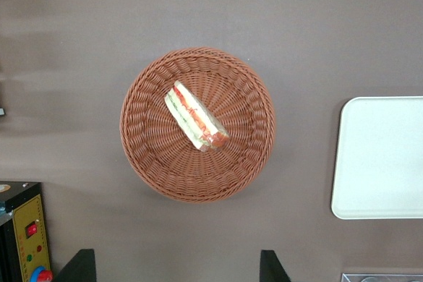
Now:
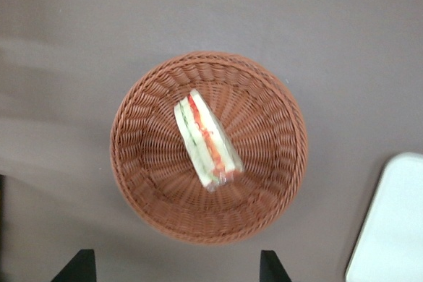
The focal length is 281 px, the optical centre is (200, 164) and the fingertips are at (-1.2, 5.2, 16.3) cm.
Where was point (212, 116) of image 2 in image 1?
[194, 97]
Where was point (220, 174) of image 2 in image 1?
[208, 138]
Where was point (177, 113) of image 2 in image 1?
[167, 101]
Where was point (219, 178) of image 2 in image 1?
[207, 140]
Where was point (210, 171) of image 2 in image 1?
[200, 137]
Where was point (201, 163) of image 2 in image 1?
[192, 132]
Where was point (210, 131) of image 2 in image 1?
[194, 108]
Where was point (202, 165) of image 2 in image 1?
[193, 134]
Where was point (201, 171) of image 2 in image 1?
[193, 139]
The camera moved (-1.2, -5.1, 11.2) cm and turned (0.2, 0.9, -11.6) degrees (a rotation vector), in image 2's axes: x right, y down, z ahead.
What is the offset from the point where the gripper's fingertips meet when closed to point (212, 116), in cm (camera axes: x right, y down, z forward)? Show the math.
Match in image 1: (194, 97)
Lens distortion: small
Corrected for the turn = (194, 97) rotated by (-0.2, -0.9, 11.6) degrees = (203, 98)
Disparity in y = 98 - 116 = -18 px
Pixels from centre = 98 - 164 = -66 px
Depth = (focal length * move down - pixels from centre * move ahead) / disparity = (281 * (-5.1) - (-66) * 11.2) / (-18) = (-1433.1 - (-739.2)) / (-18) = -693.9 / (-18) = 38.5 cm
Right of the camera = (x - centre x) * depth / focal length = (212 - 200) * 38.5 / 281 = 1.6 cm
Down from the camera = (y - centre y) * depth / focal length = (116 - 164) * 38.5 / 281 = -6.6 cm
From the fingertips = (right, down, depth) - fingertips = (1.6, -6.6, 38.5) - (-1.2, 5.2, 16.3) = (2.8, -11.8, 22.2) cm
Between the fingers? no
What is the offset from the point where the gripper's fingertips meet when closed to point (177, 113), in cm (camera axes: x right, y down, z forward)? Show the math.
Match in image 1: (167, 101)
Lens distortion: small
Corrected for the turn = (167, 101) rotated by (-0.2, -0.9, 11.6) degrees = (176, 96)
Disparity in y = 96 - 113 = -17 px
Pixels from centre = 96 - 164 = -68 px
Depth = (focal length * move down - pixels from centre * move ahead) / disparity = (281 * (-5.1) - (-68) * 11.2) / (-17) = (-1433.1 - (-761.6)) / (-17) = -671.5 / (-17) = 39.5 cm
Right of the camera = (x - centre x) * depth / focal length = (177 - 200) * 39.5 / 281 = -3.2 cm
Down from the camera = (y - centre y) * depth / focal length = (113 - 164) * 39.5 / 281 = -7.2 cm
From the fingertips = (right, down, depth) - fingertips = (-3.2, -7.2, 39.5) - (-1.2, 5.2, 16.3) = (-2.0, -12.4, 23.2) cm
Between the fingers? no
